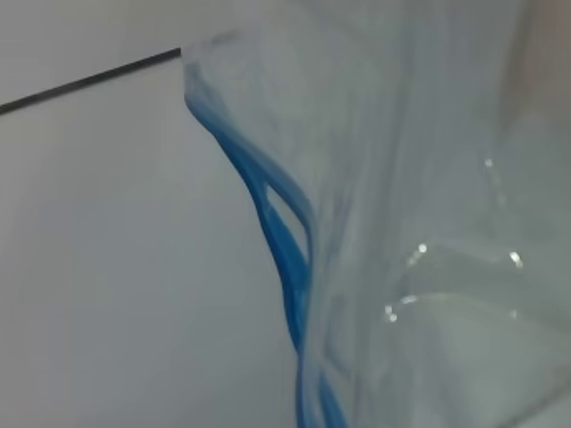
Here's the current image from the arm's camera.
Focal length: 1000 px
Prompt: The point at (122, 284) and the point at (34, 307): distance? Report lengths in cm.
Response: I'd say 6.2 cm.

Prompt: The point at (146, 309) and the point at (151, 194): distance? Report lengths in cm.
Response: I'd say 8.7 cm.

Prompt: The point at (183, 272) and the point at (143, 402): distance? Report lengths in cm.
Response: I'd say 10.9 cm.

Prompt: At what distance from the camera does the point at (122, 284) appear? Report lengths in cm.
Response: Estimated at 72.5 cm.

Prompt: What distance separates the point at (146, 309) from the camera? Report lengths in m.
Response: I'd estimate 0.735 m.

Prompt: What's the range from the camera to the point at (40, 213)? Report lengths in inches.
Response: 27.4 in from the camera.

